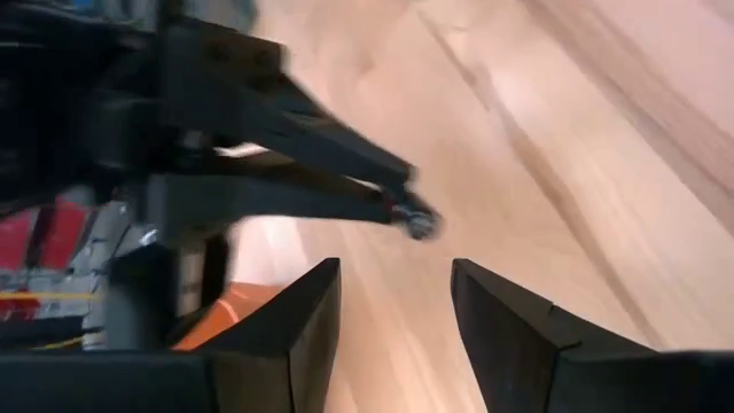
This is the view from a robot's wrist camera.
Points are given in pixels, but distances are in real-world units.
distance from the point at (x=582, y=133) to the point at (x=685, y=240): 7 cm.
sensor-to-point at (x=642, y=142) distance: 17 cm.
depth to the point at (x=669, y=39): 17 cm.
